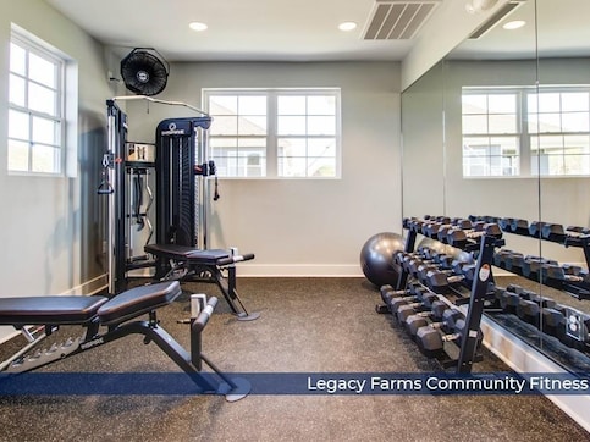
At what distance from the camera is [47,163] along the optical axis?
313cm

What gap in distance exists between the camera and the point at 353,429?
1566 mm

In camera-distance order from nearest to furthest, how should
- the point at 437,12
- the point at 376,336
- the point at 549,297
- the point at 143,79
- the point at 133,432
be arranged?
the point at 133,432 < the point at 549,297 < the point at 376,336 < the point at 437,12 < the point at 143,79

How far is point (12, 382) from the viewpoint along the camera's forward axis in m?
1.92

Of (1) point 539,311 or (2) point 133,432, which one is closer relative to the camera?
(2) point 133,432

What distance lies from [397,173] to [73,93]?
386 centimetres

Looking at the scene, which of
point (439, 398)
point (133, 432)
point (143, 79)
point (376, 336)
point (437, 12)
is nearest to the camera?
point (133, 432)

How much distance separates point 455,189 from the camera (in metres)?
3.33

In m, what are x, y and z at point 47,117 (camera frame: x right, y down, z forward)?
(-2.35, -0.98, 3.11)

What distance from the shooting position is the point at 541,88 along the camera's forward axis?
210 centimetres

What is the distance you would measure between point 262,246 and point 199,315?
2769mm

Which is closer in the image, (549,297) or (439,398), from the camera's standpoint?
(439,398)

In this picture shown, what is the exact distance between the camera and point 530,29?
215 centimetres

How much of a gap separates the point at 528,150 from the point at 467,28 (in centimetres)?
127

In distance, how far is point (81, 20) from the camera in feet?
10.8

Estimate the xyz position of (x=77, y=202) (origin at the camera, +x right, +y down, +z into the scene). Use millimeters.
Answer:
(-2267, -198, 3431)

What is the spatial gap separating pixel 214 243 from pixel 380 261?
217cm

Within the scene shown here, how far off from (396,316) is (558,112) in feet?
5.57

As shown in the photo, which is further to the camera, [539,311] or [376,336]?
[376,336]

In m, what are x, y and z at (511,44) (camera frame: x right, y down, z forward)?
(1.50, -1.23, 2.38)

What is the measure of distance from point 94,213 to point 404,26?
3847mm

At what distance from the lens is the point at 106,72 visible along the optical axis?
3902 millimetres

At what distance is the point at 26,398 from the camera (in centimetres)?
177
